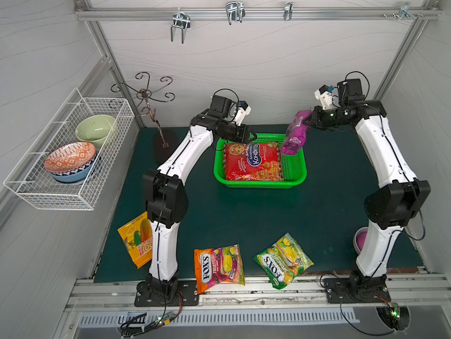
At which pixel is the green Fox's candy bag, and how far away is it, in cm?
(283, 260), 78.9 cm
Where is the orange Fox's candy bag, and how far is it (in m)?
(214, 266), 0.780 m
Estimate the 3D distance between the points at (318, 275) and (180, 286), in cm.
46.1
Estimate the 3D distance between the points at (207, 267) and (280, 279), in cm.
24.5
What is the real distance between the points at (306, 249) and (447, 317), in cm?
44.8
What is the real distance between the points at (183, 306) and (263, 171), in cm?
53.4
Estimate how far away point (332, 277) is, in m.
0.776
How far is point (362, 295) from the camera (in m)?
0.694
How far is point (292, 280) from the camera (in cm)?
77.3
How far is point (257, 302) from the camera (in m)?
0.741
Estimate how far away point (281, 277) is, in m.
0.762
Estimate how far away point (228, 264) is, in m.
0.774
